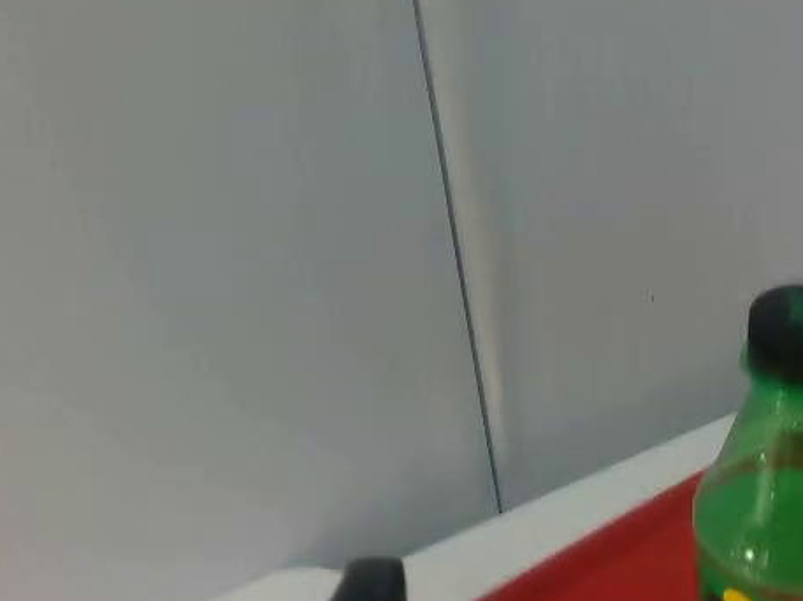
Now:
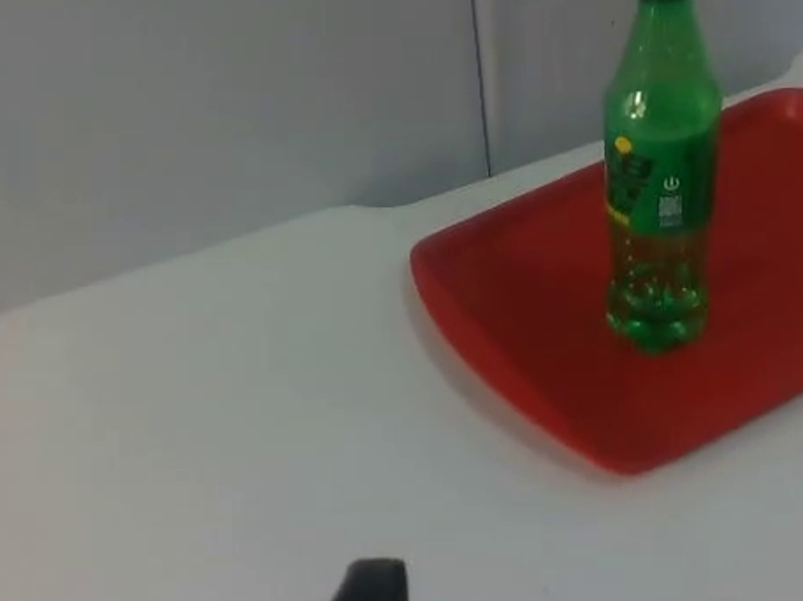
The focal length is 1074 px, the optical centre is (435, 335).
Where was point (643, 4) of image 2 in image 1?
[761, 385]
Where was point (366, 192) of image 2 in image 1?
[328, 546]
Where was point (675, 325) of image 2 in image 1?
out of view
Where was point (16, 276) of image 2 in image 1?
out of view
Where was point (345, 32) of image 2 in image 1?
[284, 350]
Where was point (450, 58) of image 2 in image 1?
[437, 366]
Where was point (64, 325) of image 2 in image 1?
out of view
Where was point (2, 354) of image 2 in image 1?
out of view
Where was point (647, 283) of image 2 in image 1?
out of view
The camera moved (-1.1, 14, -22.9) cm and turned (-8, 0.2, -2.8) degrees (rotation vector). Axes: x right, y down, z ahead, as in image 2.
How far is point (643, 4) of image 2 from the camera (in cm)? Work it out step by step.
Match in image 1: (761, 385)
Lens distortion: small
Without the rotation = (761, 385) rotated by (8, -0.2, 2.8) degrees = (758, 251)
Shift in y = 251 - 4 = 247 px
Pixels from centre = 251 - 335 = -84 px
Depth = (focal length * move down - pixels from centre * move ahead) / shift = (1074 * 14 - (-84) * (-22.9)) / 247 = (15036 - 1923.6) / 247 = 13112.4 / 247 = 53.1 cm
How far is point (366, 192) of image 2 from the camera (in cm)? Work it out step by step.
Match in image 1: (328, 546)
Lens distortion: small
Without the rotation = (328, 546) rotated by (8, -0.2, 2.8) degrees = (320, 388)
Shift in y = 388 - 192 = 196 px
Pixels from centre = 388 - 335 = 53 px
Depth = (focal length * move down - pixels from centre * move ahead) / shift = (1074 * 14 - 53 * (-22.9)) / 196 = (15036 - (-1213.7)) / 196 = 16249.7 / 196 = 82.9 cm
